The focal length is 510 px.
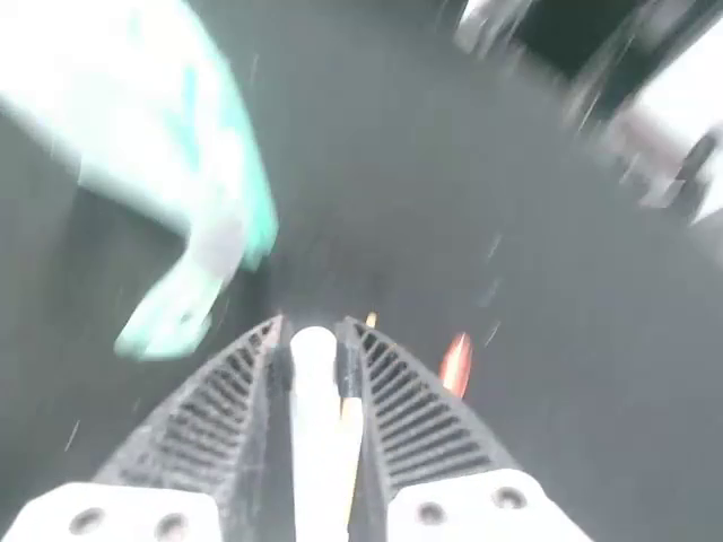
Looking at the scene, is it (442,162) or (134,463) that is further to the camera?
(442,162)

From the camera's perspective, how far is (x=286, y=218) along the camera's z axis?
0.33m

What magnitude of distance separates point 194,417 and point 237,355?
20mm

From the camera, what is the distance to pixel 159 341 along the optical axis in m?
0.28

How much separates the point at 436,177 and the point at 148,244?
204 millimetres

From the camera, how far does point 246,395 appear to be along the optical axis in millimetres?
99

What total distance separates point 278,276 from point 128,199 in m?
0.10

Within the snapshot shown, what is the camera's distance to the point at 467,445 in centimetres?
9.0

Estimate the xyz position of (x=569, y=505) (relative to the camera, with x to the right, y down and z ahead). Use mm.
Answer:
(124, 139, 296)

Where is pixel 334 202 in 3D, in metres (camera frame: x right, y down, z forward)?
(-0.013, -0.041, 0.345)

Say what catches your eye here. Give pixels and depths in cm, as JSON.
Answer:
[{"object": "white stick", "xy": [318, 429], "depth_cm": 12.5}]

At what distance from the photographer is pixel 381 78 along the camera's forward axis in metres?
0.41

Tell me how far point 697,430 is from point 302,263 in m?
0.28

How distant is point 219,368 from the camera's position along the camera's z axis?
0.11m

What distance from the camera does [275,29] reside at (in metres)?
0.40

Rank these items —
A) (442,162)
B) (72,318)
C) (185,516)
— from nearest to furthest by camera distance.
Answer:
(185,516) → (72,318) → (442,162)

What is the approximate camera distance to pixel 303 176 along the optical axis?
13.69 inches

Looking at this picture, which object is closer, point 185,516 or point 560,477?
point 185,516
